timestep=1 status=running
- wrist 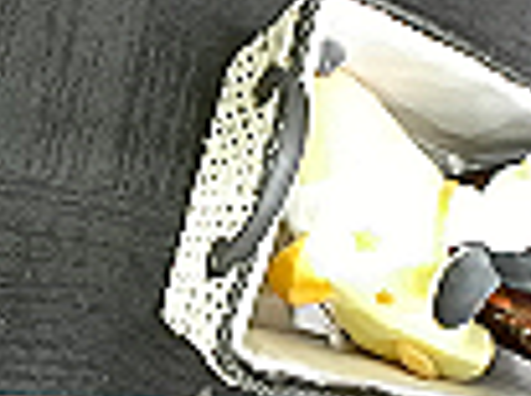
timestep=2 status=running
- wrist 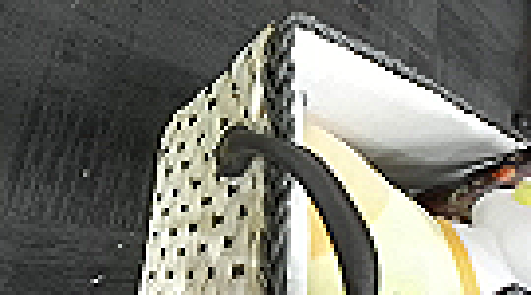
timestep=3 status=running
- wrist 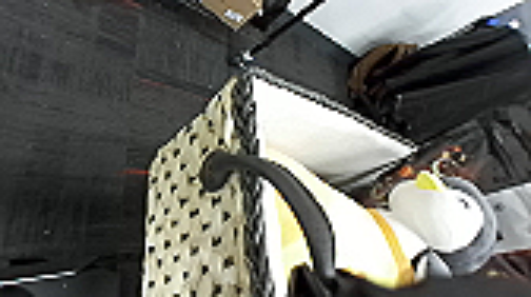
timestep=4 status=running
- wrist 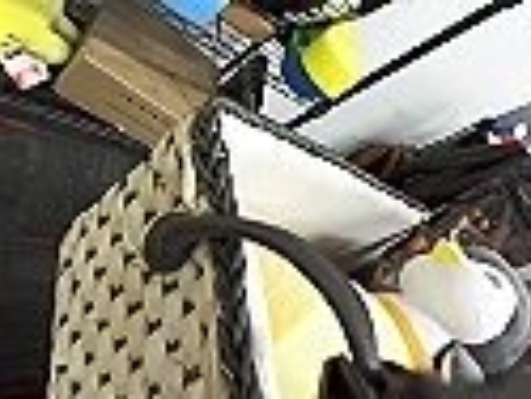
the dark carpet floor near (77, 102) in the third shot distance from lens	74.0 cm
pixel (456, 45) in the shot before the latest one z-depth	140.2 cm
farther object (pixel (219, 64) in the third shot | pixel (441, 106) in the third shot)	Pixel (441, 106) in the third shot
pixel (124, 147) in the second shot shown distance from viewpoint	51.1 cm
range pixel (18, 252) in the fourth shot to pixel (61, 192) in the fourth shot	14.8 cm
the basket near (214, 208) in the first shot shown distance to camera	38.1 cm
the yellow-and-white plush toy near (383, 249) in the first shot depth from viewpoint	36.5 cm
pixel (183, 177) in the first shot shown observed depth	45.4 cm
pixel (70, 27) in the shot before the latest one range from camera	77.2 cm
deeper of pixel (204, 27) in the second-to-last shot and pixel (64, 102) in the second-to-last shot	Pixel (204, 27) in the second-to-last shot
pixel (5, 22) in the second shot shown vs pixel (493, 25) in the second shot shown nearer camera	Pixel (5, 22) in the second shot shown
